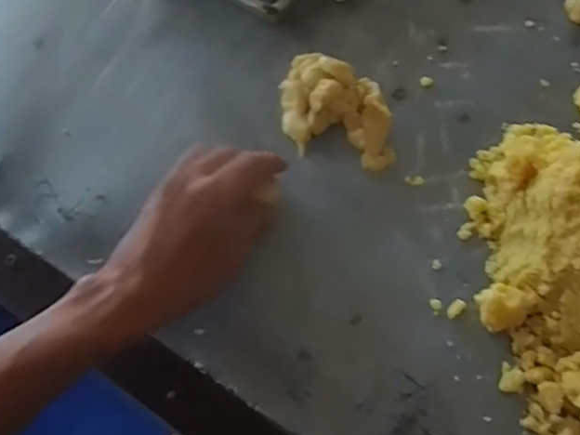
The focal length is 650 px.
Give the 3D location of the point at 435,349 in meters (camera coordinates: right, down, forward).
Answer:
(0.098, 0.088, 0.432)

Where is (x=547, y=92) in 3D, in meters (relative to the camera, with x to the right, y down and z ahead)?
(0.211, -0.102, 0.505)

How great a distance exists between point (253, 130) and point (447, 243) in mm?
176

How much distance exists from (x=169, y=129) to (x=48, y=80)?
0.115 metres

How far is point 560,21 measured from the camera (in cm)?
52.8

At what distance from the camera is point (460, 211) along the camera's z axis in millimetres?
471

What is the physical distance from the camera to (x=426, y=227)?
1.538 ft

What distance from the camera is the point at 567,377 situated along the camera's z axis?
0.402 meters

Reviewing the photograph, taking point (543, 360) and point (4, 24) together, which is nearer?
point (543, 360)

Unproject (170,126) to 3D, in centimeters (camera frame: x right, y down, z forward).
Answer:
(-9.4, -7.3, 52.3)

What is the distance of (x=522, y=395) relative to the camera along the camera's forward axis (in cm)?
41.2

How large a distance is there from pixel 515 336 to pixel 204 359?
0.208 m

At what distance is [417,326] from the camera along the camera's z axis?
44.0 centimetres

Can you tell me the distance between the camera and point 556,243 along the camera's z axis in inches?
15.98

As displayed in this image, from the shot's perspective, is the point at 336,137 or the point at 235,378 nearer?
the point at 235,378

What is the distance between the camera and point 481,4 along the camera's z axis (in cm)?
54.7

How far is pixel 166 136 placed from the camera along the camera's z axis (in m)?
0.518

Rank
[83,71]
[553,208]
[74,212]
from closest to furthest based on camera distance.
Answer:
[553,208]
[74,212]
[83,71]

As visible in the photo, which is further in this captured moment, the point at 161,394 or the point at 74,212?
the point at 74,212

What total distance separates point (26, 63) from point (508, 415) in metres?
0.463

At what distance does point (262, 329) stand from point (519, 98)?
10.70 inches

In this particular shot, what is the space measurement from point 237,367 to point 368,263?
0.113 meters

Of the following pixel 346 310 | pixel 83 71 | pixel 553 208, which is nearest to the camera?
pixel 553 208
